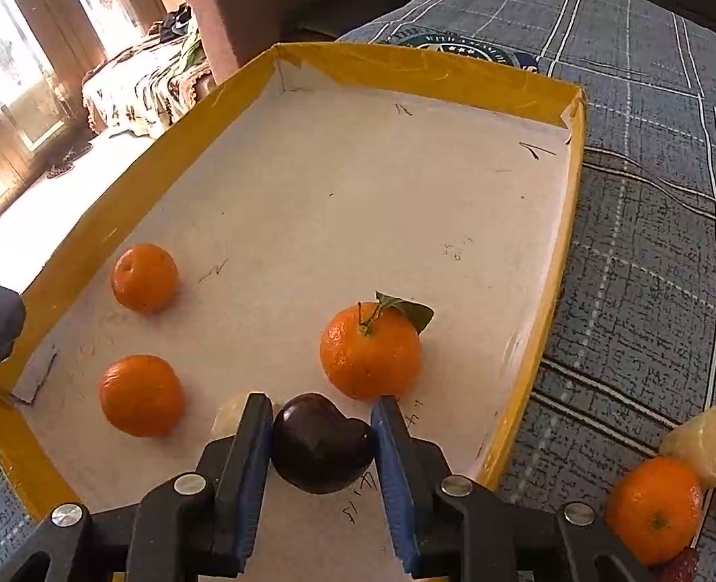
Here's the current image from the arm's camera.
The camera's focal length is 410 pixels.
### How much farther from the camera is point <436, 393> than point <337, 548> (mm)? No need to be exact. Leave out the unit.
31

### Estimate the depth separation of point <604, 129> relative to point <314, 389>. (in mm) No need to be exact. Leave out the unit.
72

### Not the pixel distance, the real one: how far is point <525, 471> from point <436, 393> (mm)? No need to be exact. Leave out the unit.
47

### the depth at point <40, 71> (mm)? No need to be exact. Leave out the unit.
1883

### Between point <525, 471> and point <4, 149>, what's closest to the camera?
point <525, 471>

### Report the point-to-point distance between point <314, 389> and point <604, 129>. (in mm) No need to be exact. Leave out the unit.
254

